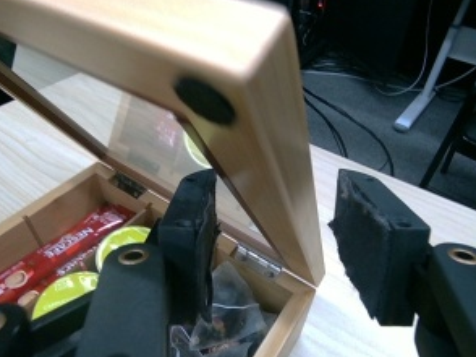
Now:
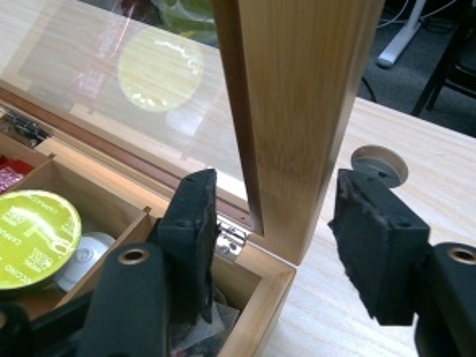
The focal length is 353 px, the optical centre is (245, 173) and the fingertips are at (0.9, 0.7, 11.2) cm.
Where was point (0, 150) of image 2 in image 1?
[105, 197]
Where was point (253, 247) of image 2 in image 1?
[287, 273]
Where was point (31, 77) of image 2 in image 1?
[128, 146]
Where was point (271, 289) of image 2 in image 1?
[298, 302]
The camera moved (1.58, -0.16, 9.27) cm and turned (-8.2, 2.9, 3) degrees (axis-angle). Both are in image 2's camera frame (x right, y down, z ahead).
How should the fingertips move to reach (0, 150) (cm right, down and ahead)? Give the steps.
In image 1: (105, 197)
Lens distortion: small
Corrected for the turn = (105, 197) rotated by (8.2, -2.9, -3) degrees = (84, 154)
Parallax in x = 84 - 0 = 84 px
Pixels from centre = 84 - 245 = -161 px
Depth = (focal length * move right - pixels from centre * move ahead) / parallax = (353 * 1.58 - (-161) * 9.27) / 84 = (557.74 - (-1492.47)) / 84 = 2050.21 / 84 = 24.4 cm
Right of the camera ≈ -17.1 cm
Down from the camera ≈ -1.6 cm
From the fingertips = (right, down, depth) - fingertips = (-17.1, -1.6, 24.4) - (0.9, 0.7, 11.2) = (-18.0, -2.3, 13.2) cm
Between the fingers? no
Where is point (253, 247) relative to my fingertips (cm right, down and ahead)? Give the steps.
In image 1: (287, 273)
Lens distortion: small
Corrected for the turn = (287, 273) rotated by (8.2, -2.9, -3) degrees = (272, 218)
Parallax in y = 218 - 247 = -29 px
Pixels from centre = 218 - 173 = 45 px
Depth = (focal length * move down - pixels from centre * move ahead) / parallax = (353 * (-0.16) - 45 * 9.27) / (-29) = (-56.48 - 417.15) / (-29) = -473.63 / (-29) = 16.3 cm
Right of the camera = (x - centre x) * depth / focal length = (253 - 245) * 16.3 / 353 = 0.4 cm
Down from the camera = (y - centre y) * depth / focal length = (247 - 173) * 16.3 / 353 = 3.4 cm
From the fingertips = (right, down, depth) - fingertips = (0.4, 3.4, 16.3) - (0.9, 0.7, 11.2) = (-0.5, 2.7, 5.1) cm
Between the fingers? no
